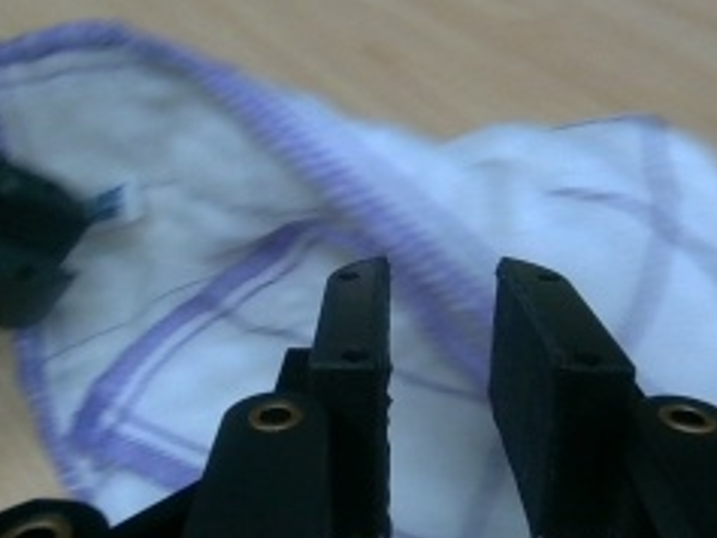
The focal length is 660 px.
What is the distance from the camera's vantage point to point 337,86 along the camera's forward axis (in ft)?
0.814

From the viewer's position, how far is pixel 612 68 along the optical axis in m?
0.250

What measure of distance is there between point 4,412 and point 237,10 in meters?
0.185

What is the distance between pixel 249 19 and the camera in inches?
10.83

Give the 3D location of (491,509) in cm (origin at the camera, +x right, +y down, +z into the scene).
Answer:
(3.0, 5.4, 14.4)

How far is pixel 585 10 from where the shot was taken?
0.896 ft

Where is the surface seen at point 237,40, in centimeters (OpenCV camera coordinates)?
(-4.8, -9.1, 26.7)

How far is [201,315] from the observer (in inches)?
6.64

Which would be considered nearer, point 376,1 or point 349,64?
point 349,64

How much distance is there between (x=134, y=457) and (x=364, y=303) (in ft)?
0.335

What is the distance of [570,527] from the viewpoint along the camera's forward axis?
0.074 meters

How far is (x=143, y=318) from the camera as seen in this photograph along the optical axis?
18.0cm

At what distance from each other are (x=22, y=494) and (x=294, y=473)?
13.0 centimetres

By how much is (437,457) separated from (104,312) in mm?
99

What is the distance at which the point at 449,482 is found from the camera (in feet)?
0.479

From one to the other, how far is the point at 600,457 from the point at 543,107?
0.189 m

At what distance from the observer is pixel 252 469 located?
6.2 cm

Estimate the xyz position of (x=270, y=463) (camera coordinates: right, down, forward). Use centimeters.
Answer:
(-0.8, 1.8, 6.2)

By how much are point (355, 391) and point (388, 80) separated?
198 millimetres

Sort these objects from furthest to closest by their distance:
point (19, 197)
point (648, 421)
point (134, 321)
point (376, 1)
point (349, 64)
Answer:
point (376, 1) → point (349, 64) → point (134, 321) → point (19, 197) → point (648, 421)

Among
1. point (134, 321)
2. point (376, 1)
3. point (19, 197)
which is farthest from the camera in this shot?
point (376, 1)

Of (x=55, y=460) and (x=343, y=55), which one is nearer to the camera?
(x=55, y=460)

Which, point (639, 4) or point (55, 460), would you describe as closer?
point (55, 460)
